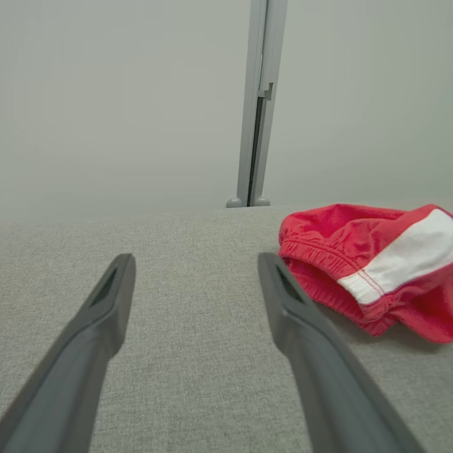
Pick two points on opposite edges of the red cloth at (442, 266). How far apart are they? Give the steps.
Physical size ≈ 9.1 cm
Edges: (442, 342), (443, 210)
Size in pixels = √((443 − 442)² + (342 − 210)²) = 132 px
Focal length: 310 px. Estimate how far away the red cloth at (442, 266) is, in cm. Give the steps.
Distance = focal length × physical size ÷ size in pixels = 310 × 9.1 ÷ 132 = 21.4 cm
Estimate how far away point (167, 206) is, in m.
0.752
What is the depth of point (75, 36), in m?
0.555
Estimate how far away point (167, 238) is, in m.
0.359
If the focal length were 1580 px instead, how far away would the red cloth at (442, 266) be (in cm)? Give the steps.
Distance = focal length × physical size ÷ size in pixels = 1580 × 9.1 ÷ 132 = 108.9 cm
